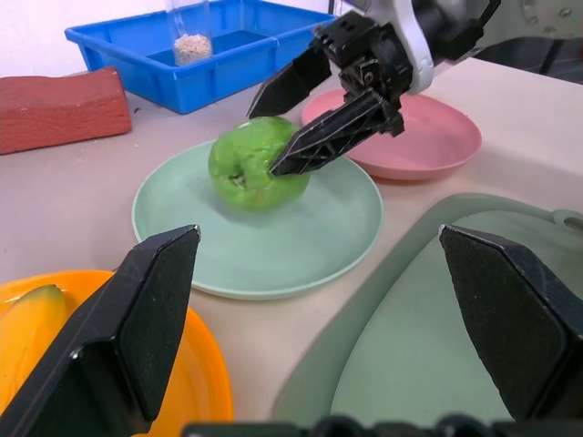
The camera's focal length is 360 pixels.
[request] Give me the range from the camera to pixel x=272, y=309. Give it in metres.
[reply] around 0.230 metres
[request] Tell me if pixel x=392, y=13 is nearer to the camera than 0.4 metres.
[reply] yes
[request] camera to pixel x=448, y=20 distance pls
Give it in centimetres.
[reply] around 21.1 centimetres
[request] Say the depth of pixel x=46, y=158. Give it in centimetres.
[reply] around 35.8 centimetres
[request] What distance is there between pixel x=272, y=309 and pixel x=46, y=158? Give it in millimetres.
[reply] around 292 millimetres
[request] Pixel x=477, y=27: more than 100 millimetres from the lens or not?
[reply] yes
